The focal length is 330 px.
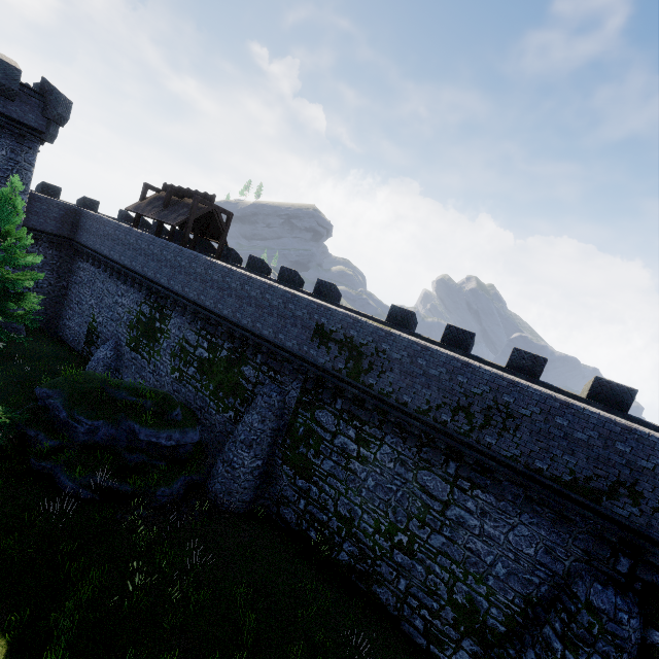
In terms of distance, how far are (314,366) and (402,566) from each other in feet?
27.6

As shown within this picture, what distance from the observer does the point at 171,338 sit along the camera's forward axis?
20359 mm

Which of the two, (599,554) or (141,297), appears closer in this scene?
(599,554)

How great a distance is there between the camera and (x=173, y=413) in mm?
15734

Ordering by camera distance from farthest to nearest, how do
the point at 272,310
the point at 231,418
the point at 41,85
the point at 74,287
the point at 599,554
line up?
1. the point at 74,287
2. the point at 41,85
3. the point at 231,418
4. the point at 272,310
5. the point at 599,554

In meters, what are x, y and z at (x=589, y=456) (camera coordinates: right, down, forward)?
(7.54, 3.69, 9.55)

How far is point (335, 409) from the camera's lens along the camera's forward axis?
14.4 metres

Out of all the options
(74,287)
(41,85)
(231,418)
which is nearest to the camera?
(231,418)

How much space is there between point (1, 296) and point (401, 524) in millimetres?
21369

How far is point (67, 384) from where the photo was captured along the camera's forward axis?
16.3 m

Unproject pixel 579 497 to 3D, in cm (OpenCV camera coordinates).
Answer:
(725, 489, 957)

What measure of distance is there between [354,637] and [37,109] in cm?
3217

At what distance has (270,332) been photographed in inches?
623

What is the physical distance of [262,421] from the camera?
15.4 m

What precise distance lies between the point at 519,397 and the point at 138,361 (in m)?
22.0

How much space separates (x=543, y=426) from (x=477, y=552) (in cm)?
501

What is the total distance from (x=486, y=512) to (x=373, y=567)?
520cm

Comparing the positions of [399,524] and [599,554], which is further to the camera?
[399,524]

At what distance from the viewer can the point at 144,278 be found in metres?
21.5

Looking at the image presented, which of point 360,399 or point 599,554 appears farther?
point 360,399

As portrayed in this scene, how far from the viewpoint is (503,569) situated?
1088 centimetres

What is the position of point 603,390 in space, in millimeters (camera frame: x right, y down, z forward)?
(10651, 2378, 12789)

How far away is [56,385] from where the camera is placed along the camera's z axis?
53.0ft
